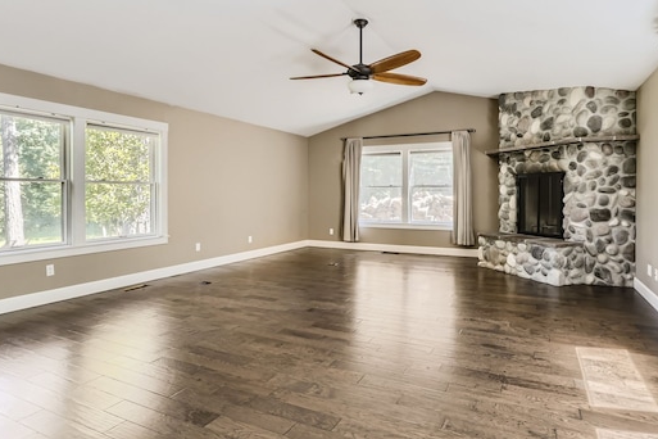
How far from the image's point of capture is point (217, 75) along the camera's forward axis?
512 cm

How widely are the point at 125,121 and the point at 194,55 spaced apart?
141 cm

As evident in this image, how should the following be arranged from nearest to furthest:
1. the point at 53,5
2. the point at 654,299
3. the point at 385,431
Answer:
the point at 385,431 → the point at 53,5 → the point at 654,299

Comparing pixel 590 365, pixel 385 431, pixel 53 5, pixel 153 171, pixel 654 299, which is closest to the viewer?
pixel 385 431

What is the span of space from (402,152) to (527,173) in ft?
8.68

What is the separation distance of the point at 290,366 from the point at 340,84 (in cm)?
455

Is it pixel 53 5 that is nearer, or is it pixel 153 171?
pixel 53 5

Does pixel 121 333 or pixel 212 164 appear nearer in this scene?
pixel 121 333

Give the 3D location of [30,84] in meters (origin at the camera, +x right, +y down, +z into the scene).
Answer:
(-3.16, -1.45, 4.30)

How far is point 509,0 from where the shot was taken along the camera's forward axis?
3.12 m

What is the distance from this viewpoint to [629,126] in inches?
192

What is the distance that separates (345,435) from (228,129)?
580 centimetres

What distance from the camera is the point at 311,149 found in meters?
9.04

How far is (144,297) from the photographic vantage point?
15.8 ft

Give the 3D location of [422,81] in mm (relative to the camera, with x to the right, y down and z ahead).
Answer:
(1098, -1611, 4419)

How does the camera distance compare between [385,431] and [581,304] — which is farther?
[581,304]

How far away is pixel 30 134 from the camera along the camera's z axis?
4432mm

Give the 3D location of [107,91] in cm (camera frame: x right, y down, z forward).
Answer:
(-276, -161, 500)

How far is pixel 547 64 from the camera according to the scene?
4.60 meters

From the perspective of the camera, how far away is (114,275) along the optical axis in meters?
5.25

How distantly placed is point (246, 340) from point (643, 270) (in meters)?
4.70

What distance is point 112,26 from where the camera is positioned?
146 inches

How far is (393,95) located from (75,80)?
5.00 m
